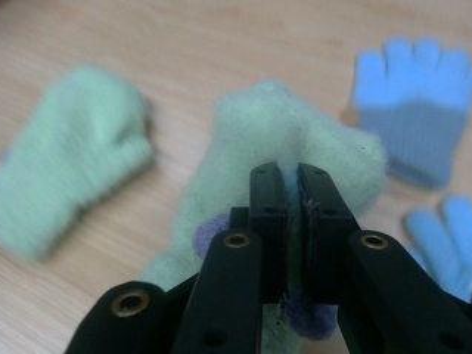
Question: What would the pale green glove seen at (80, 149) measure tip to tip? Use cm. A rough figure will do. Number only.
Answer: 11

